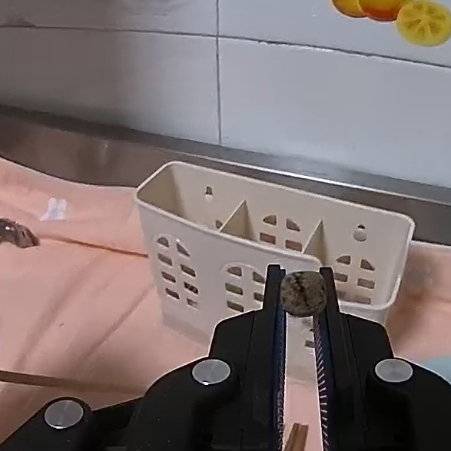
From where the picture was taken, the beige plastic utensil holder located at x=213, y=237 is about 302 millimeters away.
